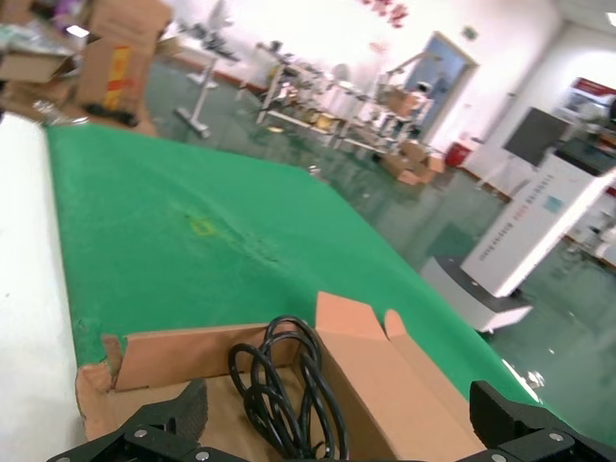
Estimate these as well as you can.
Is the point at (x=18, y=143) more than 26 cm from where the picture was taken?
Yes.
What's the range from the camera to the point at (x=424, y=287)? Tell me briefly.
The point at (x=424, y=287) sits about 70 cm away.
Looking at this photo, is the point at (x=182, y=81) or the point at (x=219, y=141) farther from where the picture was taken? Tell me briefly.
The point at (x=182, y=81), by depth.
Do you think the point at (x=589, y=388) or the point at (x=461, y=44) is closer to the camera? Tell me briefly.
The nearer one is the point at (x=589, y=388).
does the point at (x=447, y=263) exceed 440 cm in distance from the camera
No.
